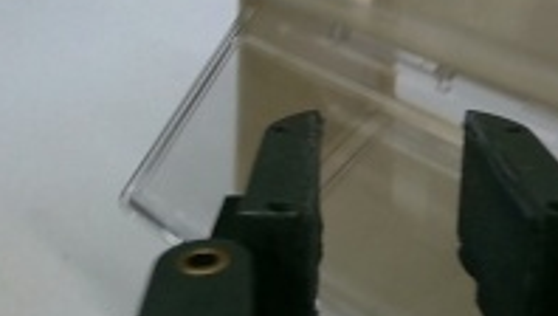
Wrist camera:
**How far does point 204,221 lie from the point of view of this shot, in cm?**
21.6

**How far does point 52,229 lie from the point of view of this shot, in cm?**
32.6

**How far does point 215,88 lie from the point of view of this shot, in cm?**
23.1

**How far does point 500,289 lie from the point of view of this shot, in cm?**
8.4

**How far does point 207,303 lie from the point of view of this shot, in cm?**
6.4

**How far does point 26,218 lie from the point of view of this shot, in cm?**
33.4

